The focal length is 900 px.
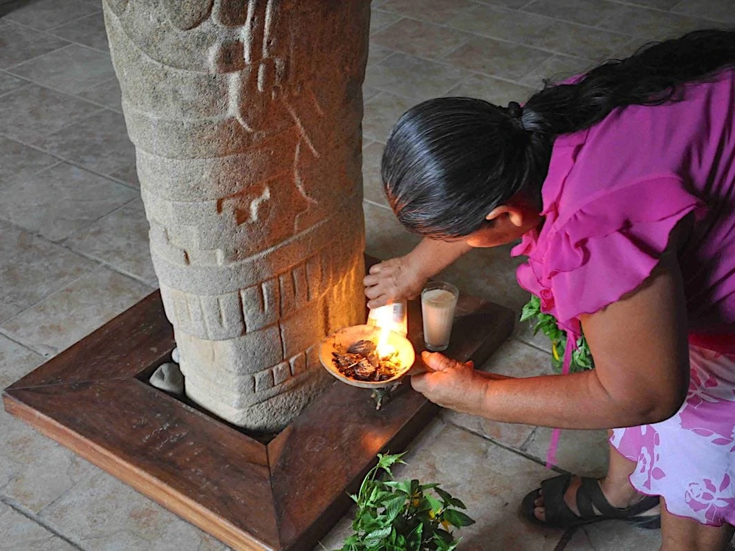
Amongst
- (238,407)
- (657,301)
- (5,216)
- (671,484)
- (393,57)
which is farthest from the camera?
(393,57)

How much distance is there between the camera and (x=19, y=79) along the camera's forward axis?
4.00m

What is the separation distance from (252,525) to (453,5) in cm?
354

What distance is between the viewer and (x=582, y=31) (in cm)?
445

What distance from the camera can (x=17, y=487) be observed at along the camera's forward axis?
6.93 ft

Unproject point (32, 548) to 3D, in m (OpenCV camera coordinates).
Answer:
(-0.74, 0.60, 1.97)

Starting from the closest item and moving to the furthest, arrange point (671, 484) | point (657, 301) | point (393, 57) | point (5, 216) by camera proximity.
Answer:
point (657, 301) → point (671, 484) → point (5, 216) → point (393, 57)

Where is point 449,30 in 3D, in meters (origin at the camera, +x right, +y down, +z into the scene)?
(0.41, -1.22, 4.48)

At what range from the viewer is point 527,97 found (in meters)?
3.84

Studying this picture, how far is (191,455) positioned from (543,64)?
2.75m

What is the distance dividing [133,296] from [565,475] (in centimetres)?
142

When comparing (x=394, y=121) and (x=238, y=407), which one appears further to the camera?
(x=394, y=121)

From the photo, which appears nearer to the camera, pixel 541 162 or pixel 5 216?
pixel 541 162

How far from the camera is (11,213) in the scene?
3.12 m

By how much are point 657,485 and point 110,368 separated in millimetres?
1367

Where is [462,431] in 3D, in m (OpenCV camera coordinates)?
(0.24, 0.39, 2.26)

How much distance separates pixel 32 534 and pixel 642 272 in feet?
4.86

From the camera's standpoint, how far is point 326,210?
1.97 meters

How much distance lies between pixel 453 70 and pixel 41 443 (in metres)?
2.59

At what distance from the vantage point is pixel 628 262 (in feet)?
4.06

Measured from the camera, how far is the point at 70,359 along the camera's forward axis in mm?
2340

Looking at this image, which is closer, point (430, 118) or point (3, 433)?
point (430, 118)

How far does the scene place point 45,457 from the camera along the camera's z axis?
2.19m
